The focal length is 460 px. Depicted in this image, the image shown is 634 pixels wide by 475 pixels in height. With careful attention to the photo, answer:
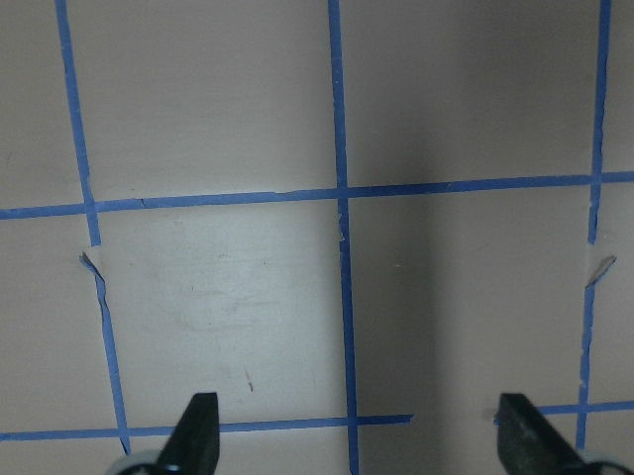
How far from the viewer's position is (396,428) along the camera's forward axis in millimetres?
485

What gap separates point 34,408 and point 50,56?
35.3cm

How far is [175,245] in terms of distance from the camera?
0.446 meters

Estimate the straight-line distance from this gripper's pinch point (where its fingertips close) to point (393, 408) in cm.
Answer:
34.8

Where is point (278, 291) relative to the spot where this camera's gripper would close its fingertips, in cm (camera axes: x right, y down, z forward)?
(-5.4, -0.4, 29.5)

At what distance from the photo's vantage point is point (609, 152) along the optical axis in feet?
1.420

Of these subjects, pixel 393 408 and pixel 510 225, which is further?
pixel 393 408

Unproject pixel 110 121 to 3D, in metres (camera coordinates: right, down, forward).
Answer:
(-0.195, -0.107, 0.423)

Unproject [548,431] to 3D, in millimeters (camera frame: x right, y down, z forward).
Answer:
(59, 51, 119)

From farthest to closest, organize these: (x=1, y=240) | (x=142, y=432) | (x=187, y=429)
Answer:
(x=142, y=432) → (x=1, y=240) → (x=187, y=429)

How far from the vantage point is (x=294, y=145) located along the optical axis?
0.429 meters

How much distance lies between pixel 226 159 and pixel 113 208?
0.391 feet

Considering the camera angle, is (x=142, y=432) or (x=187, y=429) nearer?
(x=187, y=429)

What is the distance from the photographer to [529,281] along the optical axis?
0.456 m

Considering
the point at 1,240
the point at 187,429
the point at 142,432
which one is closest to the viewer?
the point at 187,429

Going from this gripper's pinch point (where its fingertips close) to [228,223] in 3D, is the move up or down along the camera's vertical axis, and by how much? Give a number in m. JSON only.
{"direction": "up", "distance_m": 0.072}

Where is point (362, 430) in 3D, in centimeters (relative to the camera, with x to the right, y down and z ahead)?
(4.3, 20.6, 48.5)

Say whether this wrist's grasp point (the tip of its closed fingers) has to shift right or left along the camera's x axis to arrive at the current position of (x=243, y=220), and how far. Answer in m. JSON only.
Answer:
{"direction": "left", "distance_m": 0.087}

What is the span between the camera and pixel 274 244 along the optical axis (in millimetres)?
447

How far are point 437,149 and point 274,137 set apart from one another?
15.3 cm

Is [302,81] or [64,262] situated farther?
[64,262]

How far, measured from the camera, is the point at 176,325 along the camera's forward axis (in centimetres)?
46.1

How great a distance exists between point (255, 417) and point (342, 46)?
37.8 cm

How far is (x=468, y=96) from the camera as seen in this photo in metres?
0.422

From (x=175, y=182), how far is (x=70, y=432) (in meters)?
0.293

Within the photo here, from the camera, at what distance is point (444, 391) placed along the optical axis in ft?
1.565

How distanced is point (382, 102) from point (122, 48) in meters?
0.240
